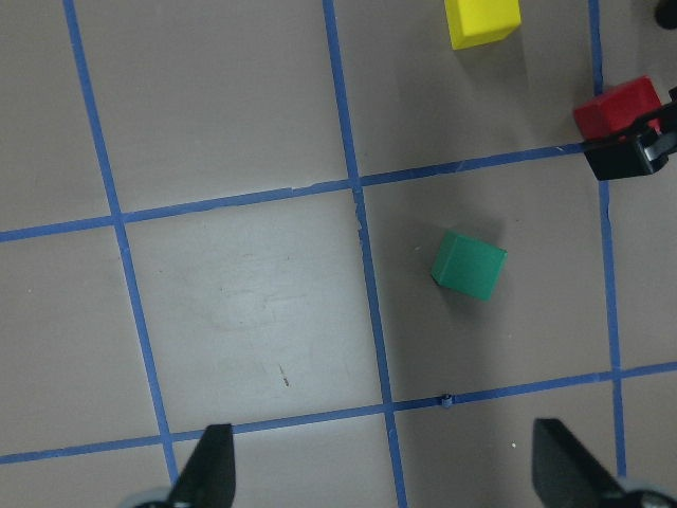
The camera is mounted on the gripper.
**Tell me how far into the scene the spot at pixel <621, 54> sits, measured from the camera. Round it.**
46 centimetres

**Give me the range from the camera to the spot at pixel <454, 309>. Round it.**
50 centimetres

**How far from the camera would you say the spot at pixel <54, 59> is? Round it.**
46 centimetres

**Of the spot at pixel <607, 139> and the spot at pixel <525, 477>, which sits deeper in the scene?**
the spot at pixel <525, 477>

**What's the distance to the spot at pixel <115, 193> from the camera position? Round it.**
48 centimetres

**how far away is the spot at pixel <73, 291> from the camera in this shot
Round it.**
50 centimetres

